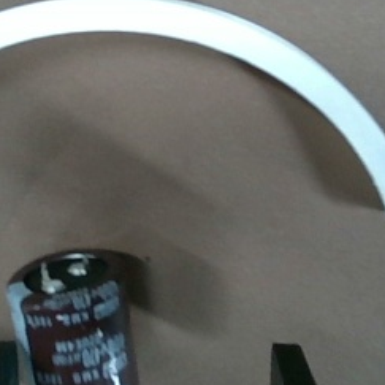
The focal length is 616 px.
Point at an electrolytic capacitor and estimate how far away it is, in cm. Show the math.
Position in the image: (75, 353)
Endpoints: (23, 359), (133, 352)
Apparent size = √((133 − 23)² + (359 − 352)²) = 110 px
Actual size ≈ 2.7 cm
Distance from the camera = focal length × actual size / apparent size = 616 × 2.7 / 110 = 15.1 cm
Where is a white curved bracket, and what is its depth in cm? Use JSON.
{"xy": [83, 27], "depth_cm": 13.4}
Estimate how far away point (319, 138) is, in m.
0.163
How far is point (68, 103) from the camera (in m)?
0.159
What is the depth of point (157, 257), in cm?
17.2
